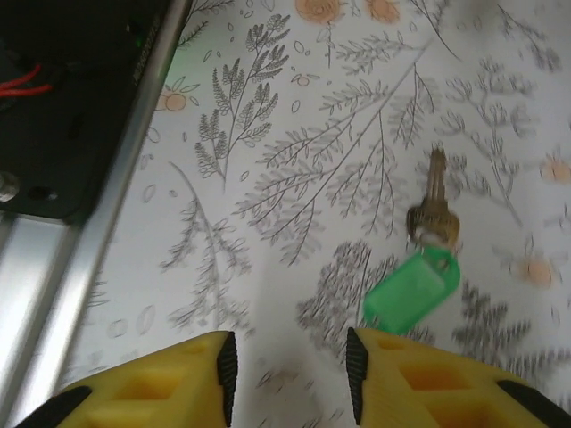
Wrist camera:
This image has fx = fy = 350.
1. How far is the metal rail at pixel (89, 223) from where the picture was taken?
That's 154 millimeters.
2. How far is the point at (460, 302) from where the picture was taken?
That's 153 millimeters.
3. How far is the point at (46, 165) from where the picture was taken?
That's 152 millimeters.
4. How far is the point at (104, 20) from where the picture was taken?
That's 155 millimeters.
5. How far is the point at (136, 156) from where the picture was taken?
That's 166 millimeters.
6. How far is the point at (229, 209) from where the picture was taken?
That's 160 millimeters.
